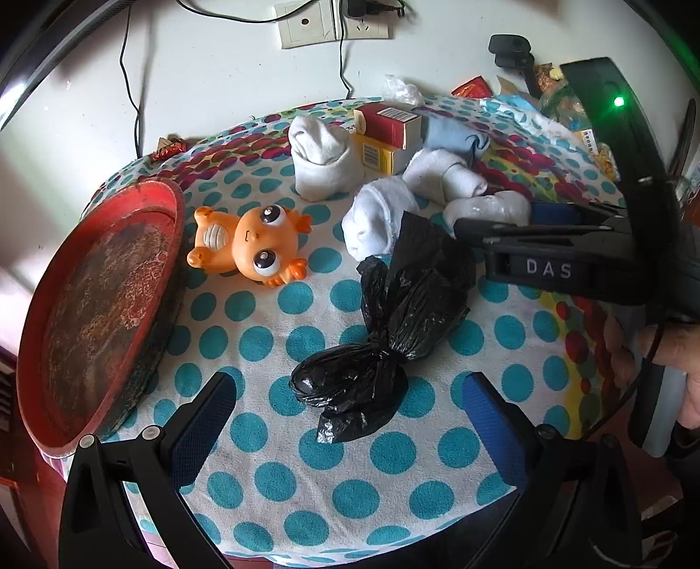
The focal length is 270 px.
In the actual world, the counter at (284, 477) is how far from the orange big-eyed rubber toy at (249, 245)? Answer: Straight line: 5 in.
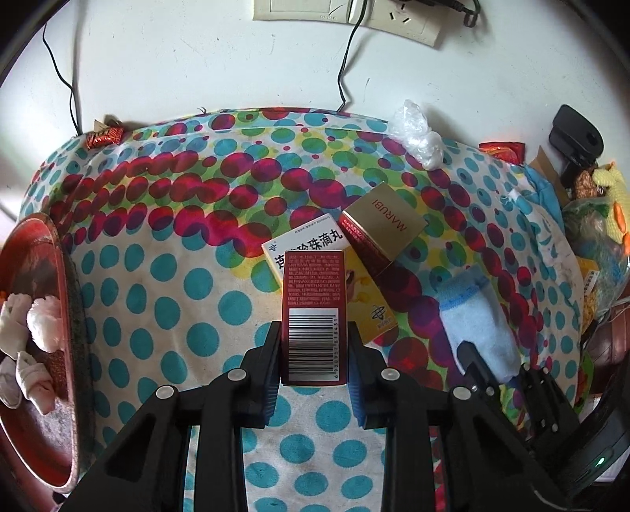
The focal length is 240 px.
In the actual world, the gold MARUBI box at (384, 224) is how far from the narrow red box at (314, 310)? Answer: Straight line: 3 in.
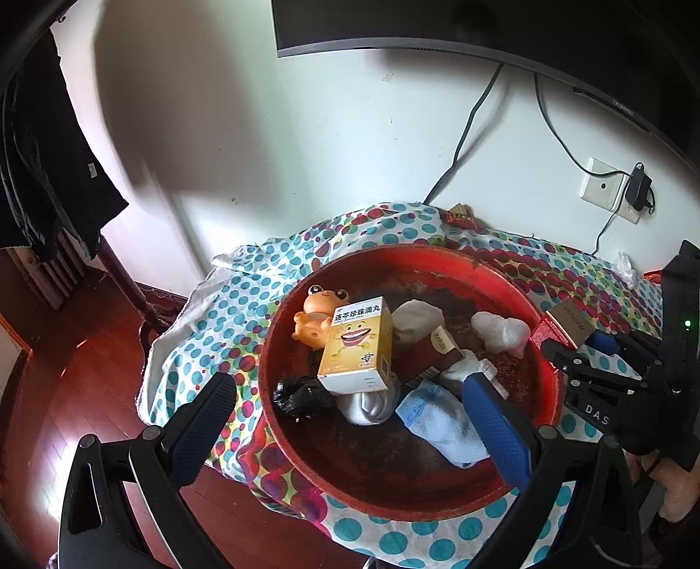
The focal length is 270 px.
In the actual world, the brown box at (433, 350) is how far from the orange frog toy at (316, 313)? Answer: Straight line: 5 in.
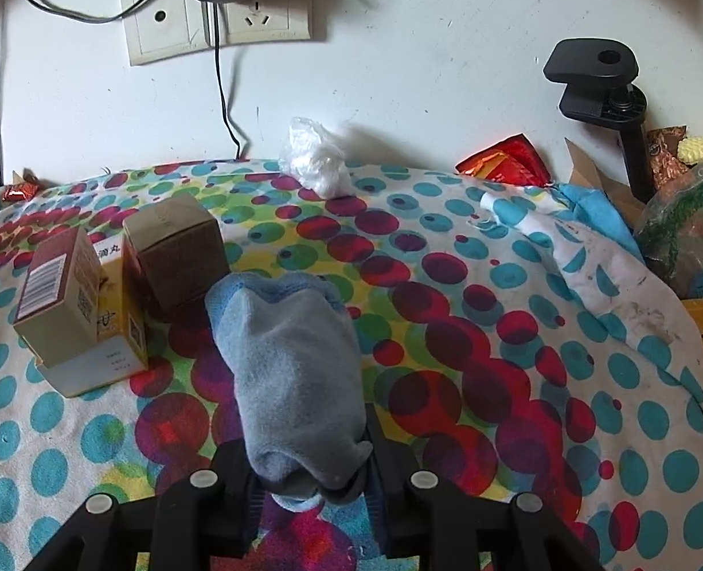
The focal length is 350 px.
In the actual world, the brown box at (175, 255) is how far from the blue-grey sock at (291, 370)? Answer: Straight line: 4 in.
